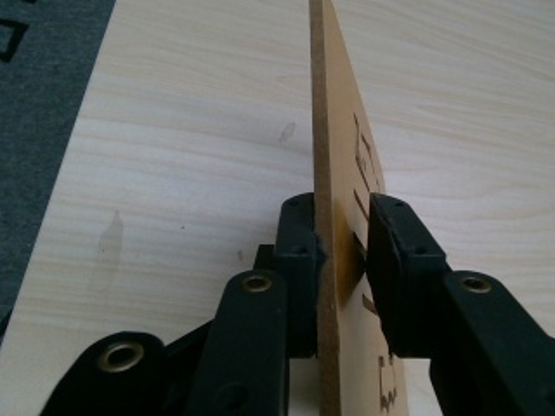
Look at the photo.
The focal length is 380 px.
In camera coordinates, pixel (127, 312) has a depth of 17.3 centimeters.
The segment joining pixel (401, 118) and pixel (309, 162) has a length of 7.8 centimeters.
The distance from the camera to pixel (219, 243) is 19.2 centimeters.
Looking through the camera, pixel (319, 87) is about 9.5 centimeters away.
Comparing pixel (262, 321) with pixel (410, 108), the object at greater depth is pixel (410, 108).
